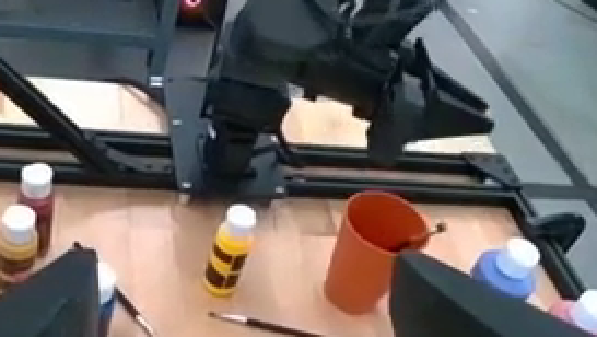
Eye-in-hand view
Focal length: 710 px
Q: Work out how far the spot at (x=101, y=318) is from the camera's viewpoint.
A: approximately 0.568 metres
Q: Guess how far the spot at (x=333, y=331) is from the lens.
A: approximately 0.706 metres
Q: Can you tell me which is farther away, the spot at (x=536, y=53) or the spot at (x=274, y=77)?
A: the spot at (x=536, y=53)
Q: camera to the spot at (x=523, y=82) distance pls
A: approximately 3.071 metres
Q: the depth at the spot at (x=176, y=180)?
A: approximately 0.774 metres
Q: Estimate the distance between the camera and the spot at (x=545, y=318).
A: approximately 0.087 metres
Q: I'm wondering how far the spot at (x=274, y=77) is from the spot at (x=333, y=331).
A: approximately 0.253 metres
